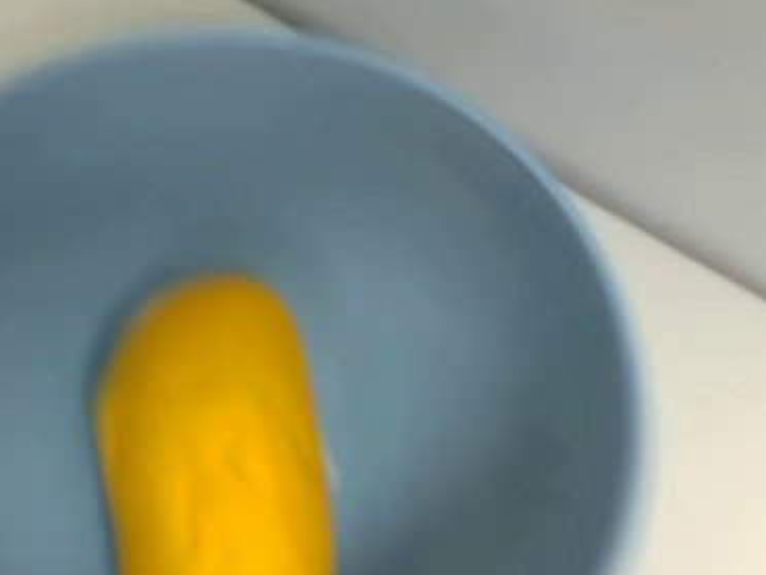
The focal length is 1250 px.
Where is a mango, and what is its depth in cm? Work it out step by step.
Location: (210, 453)
Edges: (111, 510), (324, 479)
Span in pixels = sqrt((324 - 111)**2 + (510 - 479)**2) = 215 px
Physical span ~ 5.7 cm
Distance from the camera = focal length * physical span / span in pixels = 1250 * 5.7 / 215 = 33.1 cm
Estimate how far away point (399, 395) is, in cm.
35.9
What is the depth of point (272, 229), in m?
0.36
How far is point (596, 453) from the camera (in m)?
0.30
